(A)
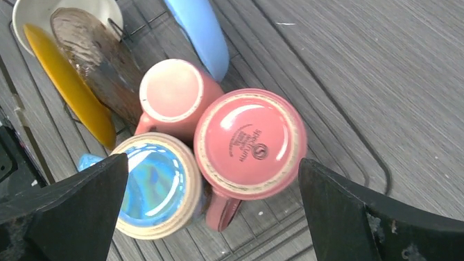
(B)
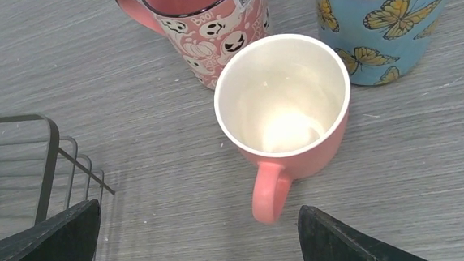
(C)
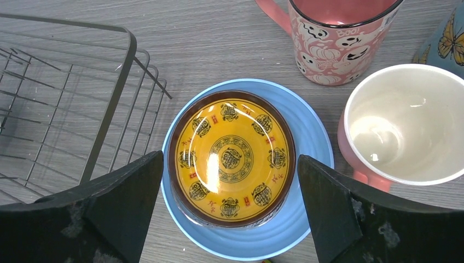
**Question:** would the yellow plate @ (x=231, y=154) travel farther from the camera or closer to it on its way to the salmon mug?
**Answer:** closer

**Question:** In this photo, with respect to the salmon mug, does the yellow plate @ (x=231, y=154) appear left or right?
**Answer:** left

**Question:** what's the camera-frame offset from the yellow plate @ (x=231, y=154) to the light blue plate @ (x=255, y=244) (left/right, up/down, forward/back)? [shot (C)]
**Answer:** right: 2.5 cm; down: 9.0 cm; back: 2.9 cm

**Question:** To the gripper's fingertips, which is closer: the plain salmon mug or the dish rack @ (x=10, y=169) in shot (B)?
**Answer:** the plain salmon mug

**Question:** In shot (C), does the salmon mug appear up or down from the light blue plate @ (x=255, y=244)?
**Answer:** up

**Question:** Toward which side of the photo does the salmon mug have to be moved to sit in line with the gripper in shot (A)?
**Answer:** left

